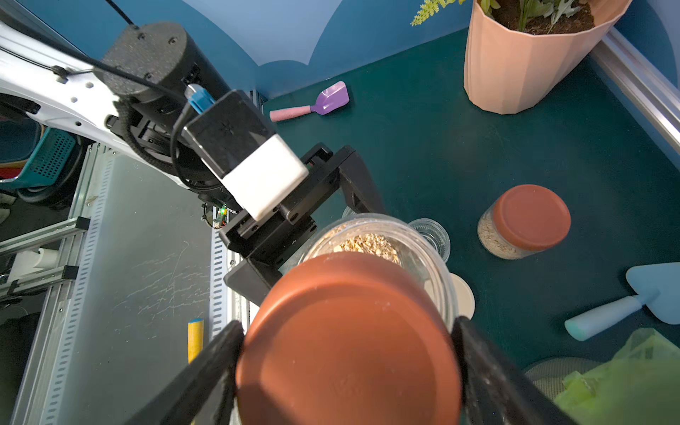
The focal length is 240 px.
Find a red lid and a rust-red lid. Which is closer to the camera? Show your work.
Red lid: at (532, 219), depth ≈ 31.3 cm
Rust-red lid: at (348, 356), depth ≈ 7.8 cm
Comparison: 7.8 < 31.3
Answer: rust-red lid
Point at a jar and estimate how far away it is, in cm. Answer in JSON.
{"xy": [352, 225], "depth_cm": 13.6}
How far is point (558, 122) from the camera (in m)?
0.460
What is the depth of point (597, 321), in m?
0.327
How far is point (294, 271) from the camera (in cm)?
8.7
